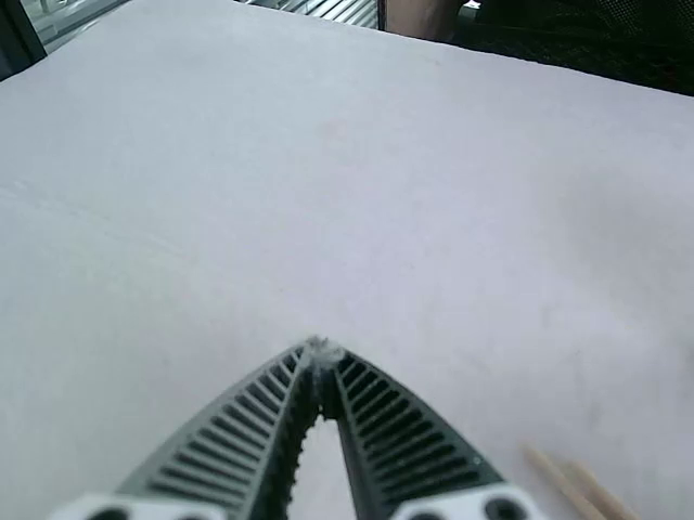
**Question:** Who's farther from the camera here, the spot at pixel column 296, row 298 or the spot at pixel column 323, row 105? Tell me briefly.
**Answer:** The spot at pixel column 323, row 105, I'd say.

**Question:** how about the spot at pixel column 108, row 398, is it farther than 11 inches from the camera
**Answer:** No

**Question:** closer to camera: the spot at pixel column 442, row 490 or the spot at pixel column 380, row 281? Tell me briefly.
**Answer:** The spot at pixel column 442, row 490 is nearer the lens.

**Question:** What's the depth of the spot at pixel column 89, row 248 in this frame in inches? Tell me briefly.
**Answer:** Approximately 10.5 inches.

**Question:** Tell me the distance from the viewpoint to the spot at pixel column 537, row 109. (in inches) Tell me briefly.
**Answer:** Estimated at 13.2 inches.

